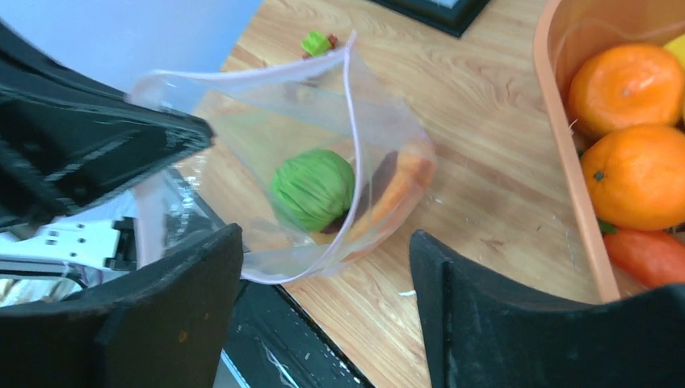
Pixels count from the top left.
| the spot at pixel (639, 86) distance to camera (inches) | 10.5 |
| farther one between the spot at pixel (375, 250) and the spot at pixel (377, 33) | spot at pixel (377, 33) |
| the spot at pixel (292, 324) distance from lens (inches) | 17.8 |
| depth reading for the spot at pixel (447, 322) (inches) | 3.7 |
